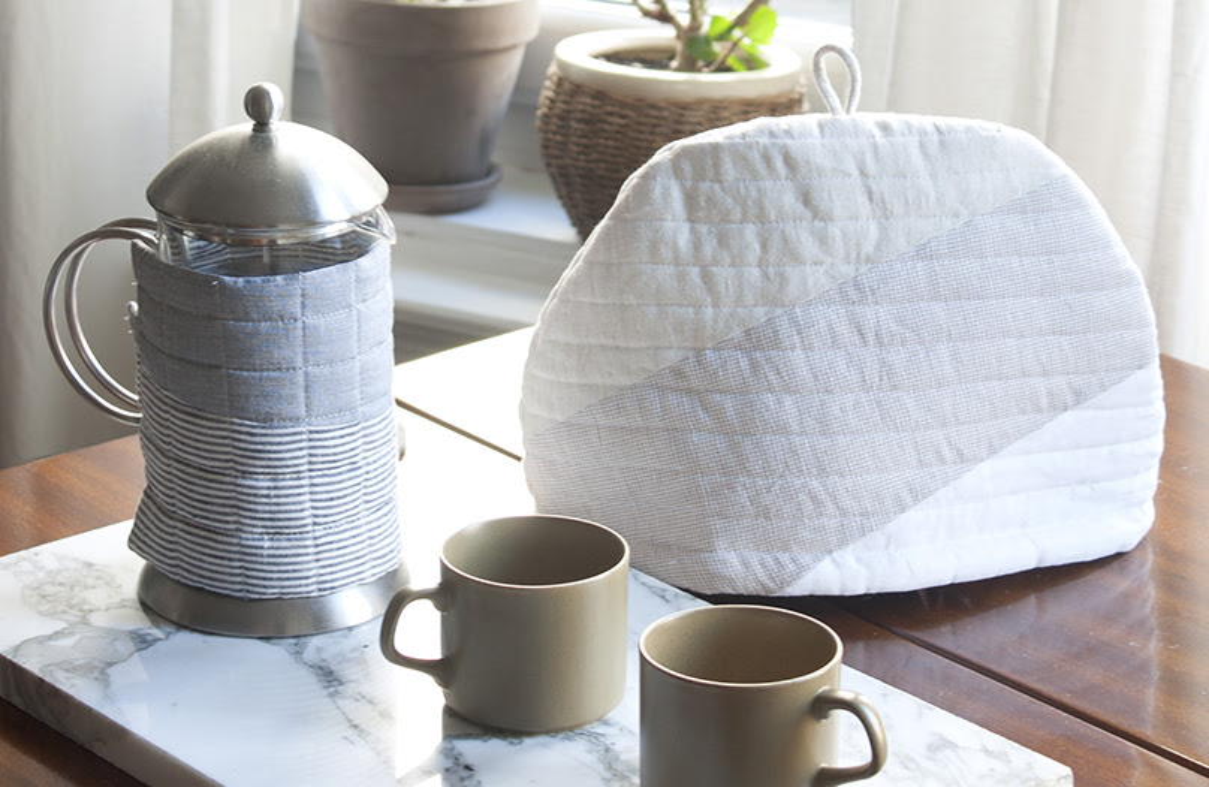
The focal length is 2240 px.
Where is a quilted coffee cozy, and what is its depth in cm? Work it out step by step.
Location: (849, 362)
Endpoints: (525, 367), (1154, 353)
Span in the image = sqrt((1154 - 525)**2 + (367 - 353)**2) = 629 px
Real span ~ 27.0 cm
Depth = focal length * real span / span in the image = 2240 * 27.0 / 629 = 96.2 cm
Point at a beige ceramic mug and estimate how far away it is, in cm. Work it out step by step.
Location: (527, 623)
Endpoints: (434, 677), (629, 560)
Span in the image = sqrt((629 - 434)**2 + (677 - 560)**2) = 227 px
Real span ~ 8.4 cm
Depth = focal length * real span / span in the image = 2240 * 8.4 / 227 = 82.9 cm
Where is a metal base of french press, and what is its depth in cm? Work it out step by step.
Location: (267, 611)
Endpoints: (141, 602), (383, 608)
Span in the image = sqrt((383 - 141)**2 + (608 - 602)**2) = 242 px
Real span ~ 9.8 cm
Depth = focal length * real span / span in the image = 2240 * 9.8 / 242 = 90.7 cm
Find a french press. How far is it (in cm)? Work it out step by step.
Location: (255, 380)
Endpoints: (250, 89), (273, 632)
Span in the image = sqrt((273 - 250)**2 + (632 - 89)**2) = 543 px
Real span ~ 21.7 cm
Depth = focal length * real span / span in the image = 2240 * 21.7 / 543 = 89.5 cm
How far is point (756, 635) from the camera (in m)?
0.805
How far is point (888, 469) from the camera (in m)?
0.964
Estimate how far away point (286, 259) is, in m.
0.927
